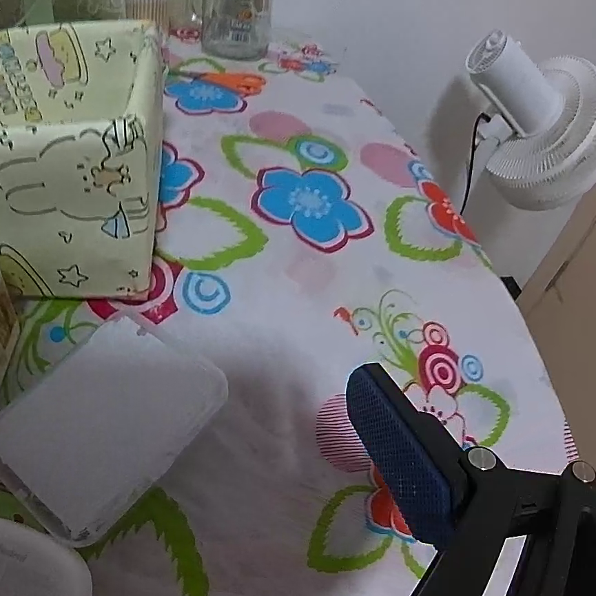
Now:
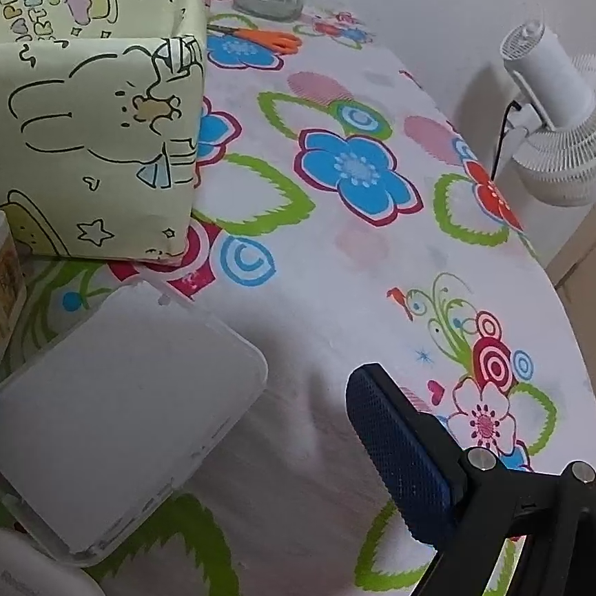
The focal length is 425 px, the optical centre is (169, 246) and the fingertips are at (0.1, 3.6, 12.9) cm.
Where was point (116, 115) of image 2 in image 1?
[79, 183]
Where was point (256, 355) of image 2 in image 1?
[217, 373]
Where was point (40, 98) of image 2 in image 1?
[19, 173]
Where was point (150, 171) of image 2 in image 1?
[112, 225]
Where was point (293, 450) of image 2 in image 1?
[249, 452]
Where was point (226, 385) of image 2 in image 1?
[192, 398]
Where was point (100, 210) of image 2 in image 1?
[75, 258]
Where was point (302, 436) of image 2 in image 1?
[257, 440]
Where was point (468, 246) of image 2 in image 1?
[417, 263]
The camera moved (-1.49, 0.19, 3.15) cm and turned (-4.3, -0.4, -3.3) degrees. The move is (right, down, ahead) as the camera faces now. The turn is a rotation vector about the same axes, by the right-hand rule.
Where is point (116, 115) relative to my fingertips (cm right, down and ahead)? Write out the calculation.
Same point in image 1: (79, 183)
Lens distortion: small
Without the rotation = (79, 183) rotated by (4.3, 0.4, 3.3) degrees = (86, 145)
Shift in x = 86 - 116 = -30 px
Pixels from centre = 86 - 169 = -83 px
Depth = (focal length × move right - pixels from centre × move ahead) / shift = (425 × (-1.49) - (-83) × 3.15) / (-30) = (-633.25 - (-261.45)) / (-30) = -371.8 / (-30) = 12.4 cm
Right of the camera ≈ -1.6 cm
Down from the camera ≈ -4.0 cm
Offset = (right, down, depth) - fingertips = (-1.6, -4.0, 12.4) - (0.1, 3.6, 12.9) = (-1.7, -7.6, -0.5) cm
Between the fingers? no
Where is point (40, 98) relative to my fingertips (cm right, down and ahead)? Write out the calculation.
Same point in image 1: (19, 173)
Lens distortion: too large to triangulate
Depth by eye ≈ 11.5 cm
Right of the camera ≈ -3.8 cm
Down from the camera ≈ -4.3 cm
Offset = (right, down, depth) - fingertips = (-3.8, -4.3, 11.5) - (0.1, 3.6, 12.9) = (-3.9, -7.9, -1.4) cm
Between the fingers? no
